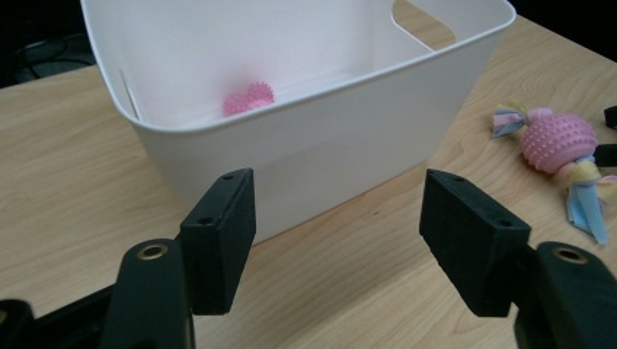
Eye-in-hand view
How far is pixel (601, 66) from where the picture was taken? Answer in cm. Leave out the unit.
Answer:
44.2
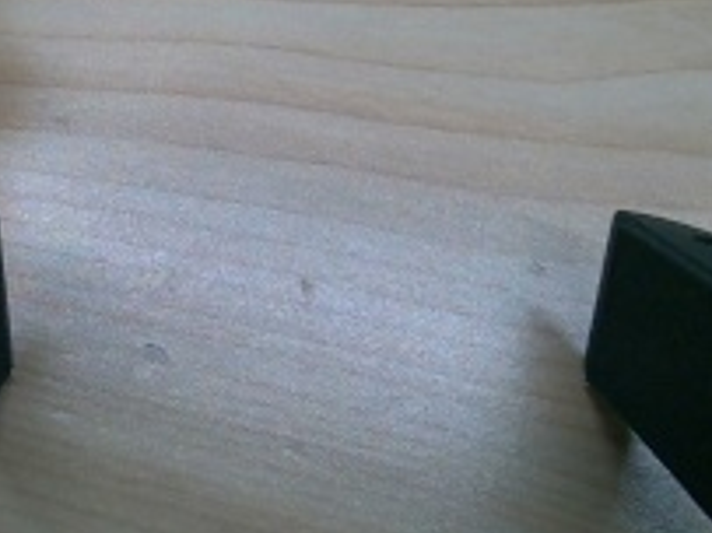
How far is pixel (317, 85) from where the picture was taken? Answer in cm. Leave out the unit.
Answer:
12.0
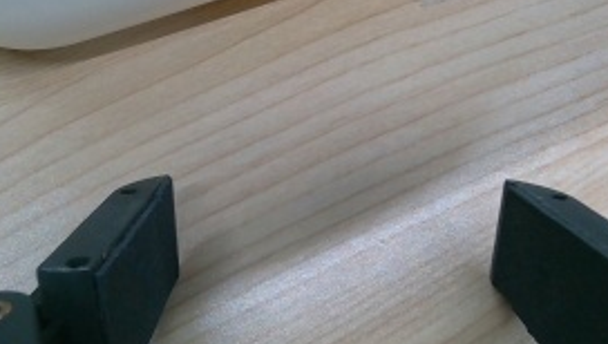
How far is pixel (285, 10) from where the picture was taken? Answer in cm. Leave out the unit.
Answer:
14.6
